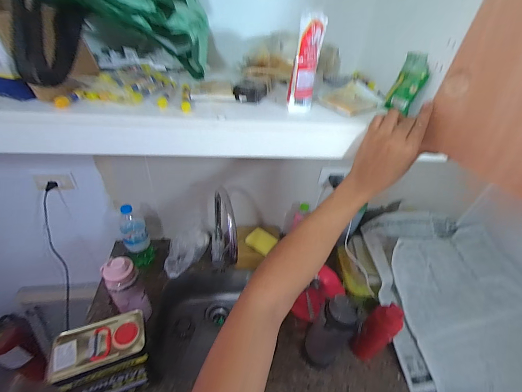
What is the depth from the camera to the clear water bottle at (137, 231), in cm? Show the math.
Edges: (125, 204), (140, 252)
Physical size across the line of sight ≈ 16.5 cm
Size in the image = √((140 - 125)² + (252 - 204)²) = 50 px
Focal length ≈ 260 px
Depth = focal length × physical size / size in the image = 260 × 16.5 / 50 = 85.8 cm
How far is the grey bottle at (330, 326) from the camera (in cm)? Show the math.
Edges: (350, 301), (310, 364)
Physical size across the line of sight ≈ 19.2 cm
Size in the image = √((350 - 310)² + (364 - 301)²) = 75 px
Depth = focal length × physical size / size in the image = 260 × 19.2 / 75 = 66.6 cm
